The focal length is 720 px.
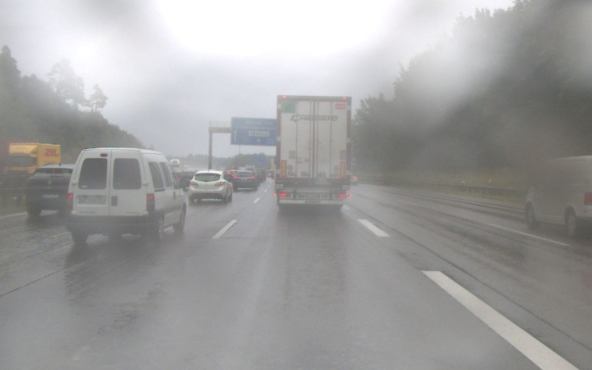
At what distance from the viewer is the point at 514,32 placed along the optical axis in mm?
65179

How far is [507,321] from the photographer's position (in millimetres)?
7292

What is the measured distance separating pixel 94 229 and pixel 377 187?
508 inches

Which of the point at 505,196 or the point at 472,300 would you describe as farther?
the point at 505,196

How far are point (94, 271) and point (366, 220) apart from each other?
1005 cm

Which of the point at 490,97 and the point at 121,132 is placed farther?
the point at 490,97

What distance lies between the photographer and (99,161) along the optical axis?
14.1m

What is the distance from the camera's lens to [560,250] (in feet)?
52.6

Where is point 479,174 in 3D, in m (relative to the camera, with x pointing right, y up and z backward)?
(17.54, 0.90, -68.37)

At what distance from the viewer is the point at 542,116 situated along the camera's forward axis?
6581 centimetres

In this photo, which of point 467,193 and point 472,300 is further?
point 467,193

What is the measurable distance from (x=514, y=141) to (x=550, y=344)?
64.5m

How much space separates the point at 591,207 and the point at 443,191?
1925 inches

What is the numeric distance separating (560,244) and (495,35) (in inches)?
2428

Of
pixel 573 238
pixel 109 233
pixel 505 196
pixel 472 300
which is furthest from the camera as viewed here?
pixel 505 196

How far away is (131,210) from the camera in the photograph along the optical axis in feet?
45.8

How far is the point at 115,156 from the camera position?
1402 cm

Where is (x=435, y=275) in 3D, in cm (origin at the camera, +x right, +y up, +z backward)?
(204, -126, -1048)

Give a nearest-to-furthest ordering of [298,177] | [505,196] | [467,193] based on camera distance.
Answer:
[298,177], [505,196], [467,193]

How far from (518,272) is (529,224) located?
10935 millimetres

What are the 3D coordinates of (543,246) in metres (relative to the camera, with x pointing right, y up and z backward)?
(5.14, -1.22, -14.83)

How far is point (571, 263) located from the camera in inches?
631

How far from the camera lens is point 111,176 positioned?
14.0 m
